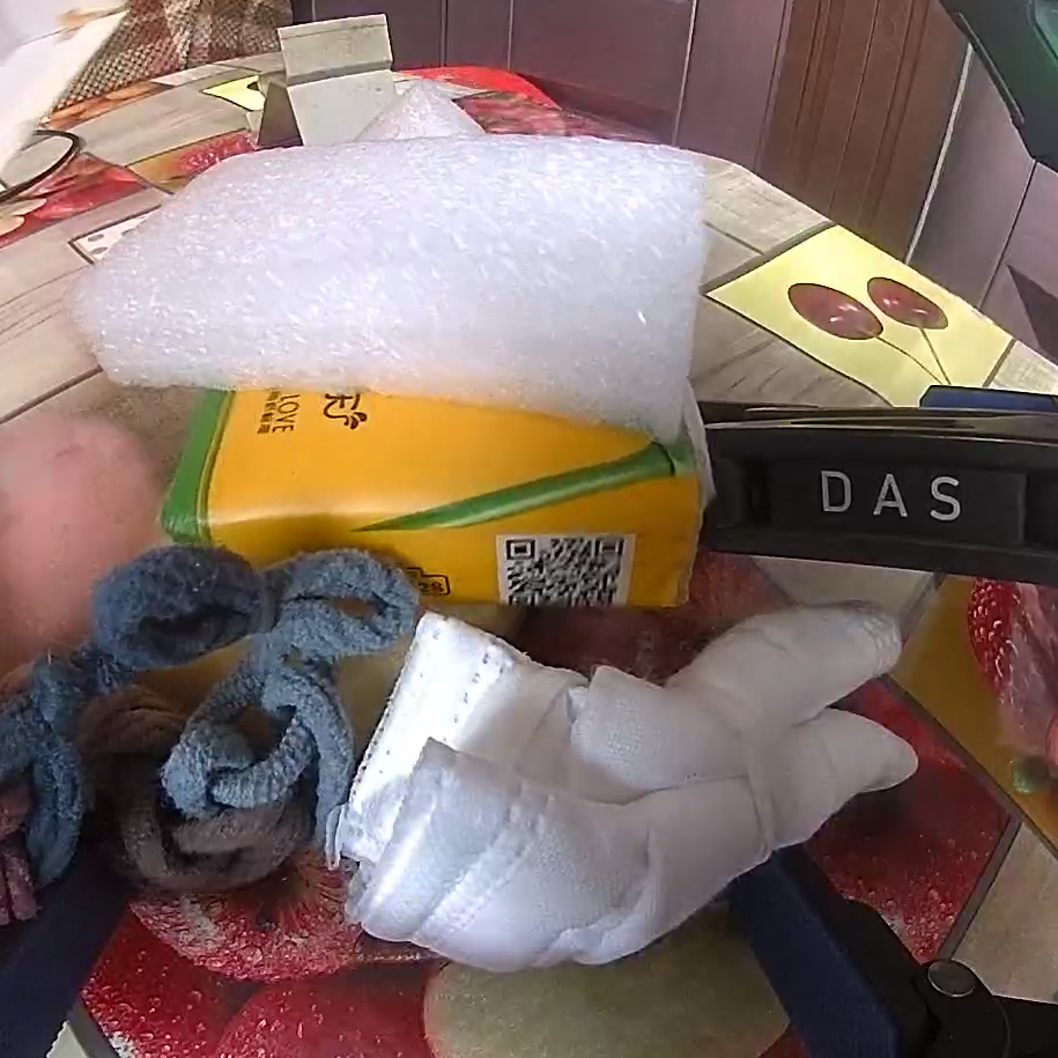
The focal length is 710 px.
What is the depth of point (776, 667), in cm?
9.3
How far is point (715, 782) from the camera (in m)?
0.085
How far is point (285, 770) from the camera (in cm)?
9.0
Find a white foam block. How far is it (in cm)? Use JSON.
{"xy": [481, 269], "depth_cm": 8.4}
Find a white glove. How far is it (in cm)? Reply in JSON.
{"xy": [532, 813], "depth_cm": 7.4}
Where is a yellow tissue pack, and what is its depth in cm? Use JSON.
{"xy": [494, 504], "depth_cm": 9.0}
